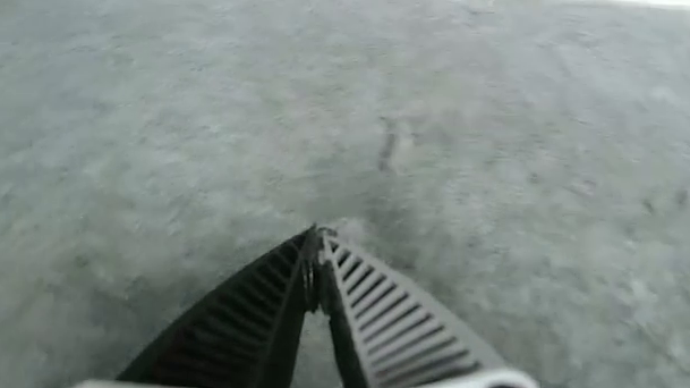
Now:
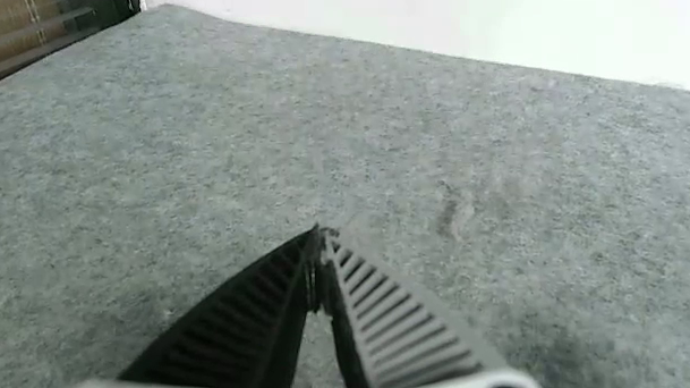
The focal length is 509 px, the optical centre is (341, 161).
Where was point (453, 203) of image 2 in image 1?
[394, 137]
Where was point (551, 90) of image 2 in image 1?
[490, 11]
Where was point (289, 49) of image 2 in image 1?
out of view
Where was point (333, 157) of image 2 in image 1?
[277, 100]
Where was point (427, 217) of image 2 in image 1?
[370, 154]
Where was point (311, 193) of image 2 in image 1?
[255, 139]
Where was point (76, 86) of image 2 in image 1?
out of view
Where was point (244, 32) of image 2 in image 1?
out of view
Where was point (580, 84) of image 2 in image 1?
[519, 3]
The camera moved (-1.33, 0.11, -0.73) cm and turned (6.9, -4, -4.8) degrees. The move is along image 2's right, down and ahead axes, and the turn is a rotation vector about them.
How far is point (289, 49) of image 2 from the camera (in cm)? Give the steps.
Same point in image 1: out of view, so can't triangulate
Depth ≈ 47.7 cm
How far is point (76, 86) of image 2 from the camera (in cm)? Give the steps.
Same point in image 1: out of view, so can't triangulate
Depth ≈ 42.5 cm
